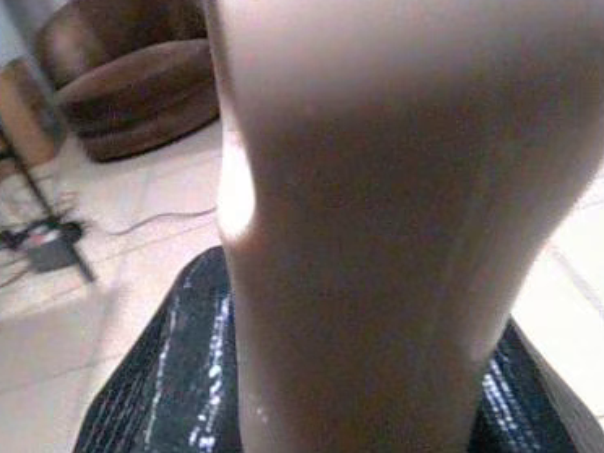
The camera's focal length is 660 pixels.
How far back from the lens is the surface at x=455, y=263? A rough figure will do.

5 centimeters, roughly.

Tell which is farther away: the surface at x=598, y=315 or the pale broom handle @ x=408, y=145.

The surface at x=598, y=315 is further.

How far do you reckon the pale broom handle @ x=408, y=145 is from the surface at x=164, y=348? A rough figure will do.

Close to 3 centimeters.

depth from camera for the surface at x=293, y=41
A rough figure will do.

5 centimeters from the camera.

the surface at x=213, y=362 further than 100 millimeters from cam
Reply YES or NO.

NO

